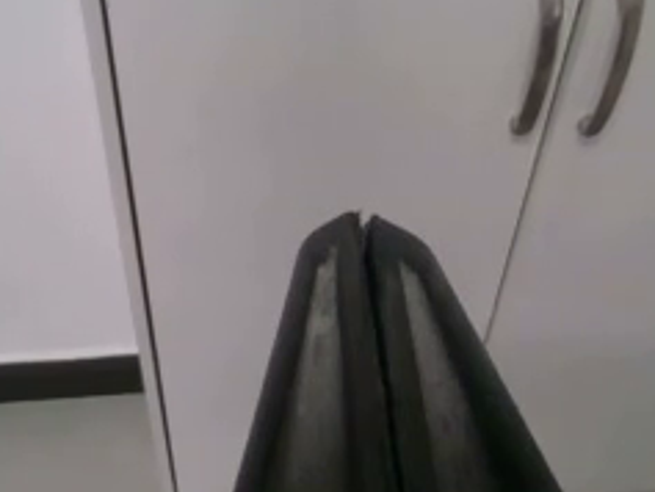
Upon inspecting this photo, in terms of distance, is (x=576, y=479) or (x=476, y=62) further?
(x=576, y=479)

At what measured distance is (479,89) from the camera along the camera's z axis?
51.8cm

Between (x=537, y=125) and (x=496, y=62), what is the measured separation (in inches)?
2.28

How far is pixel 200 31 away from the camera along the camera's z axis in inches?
18.08

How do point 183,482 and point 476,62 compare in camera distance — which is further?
point 183,482

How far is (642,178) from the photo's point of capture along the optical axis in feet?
1.942

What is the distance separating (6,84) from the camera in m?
0.799

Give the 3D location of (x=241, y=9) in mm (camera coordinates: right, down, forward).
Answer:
(-43, -117, 454)

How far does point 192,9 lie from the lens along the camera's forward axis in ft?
1.474

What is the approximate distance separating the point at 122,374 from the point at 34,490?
17.0cm

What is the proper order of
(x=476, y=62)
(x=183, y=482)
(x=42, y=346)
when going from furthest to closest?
(x=42, y=346), (x=183, y=482), (x=476, y=62)

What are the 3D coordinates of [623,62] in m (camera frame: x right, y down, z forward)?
(0.161, -0.100, 0.508)

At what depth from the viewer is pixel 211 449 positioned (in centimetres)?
74.8

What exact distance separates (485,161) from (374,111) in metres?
0.084

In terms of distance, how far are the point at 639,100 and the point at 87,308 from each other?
68.1 cm

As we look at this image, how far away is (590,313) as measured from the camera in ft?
2.264

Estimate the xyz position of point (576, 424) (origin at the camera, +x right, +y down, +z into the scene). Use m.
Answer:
(0.220, 0.159, 0.813)

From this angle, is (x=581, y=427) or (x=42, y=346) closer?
(x=581, y=427)

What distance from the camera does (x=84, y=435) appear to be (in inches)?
42.99

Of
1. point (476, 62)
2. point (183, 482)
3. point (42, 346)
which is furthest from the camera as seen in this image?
point (42, 346)

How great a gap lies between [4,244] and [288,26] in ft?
1.890

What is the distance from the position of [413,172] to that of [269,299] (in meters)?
0.136

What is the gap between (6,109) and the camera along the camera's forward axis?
0.817 meters
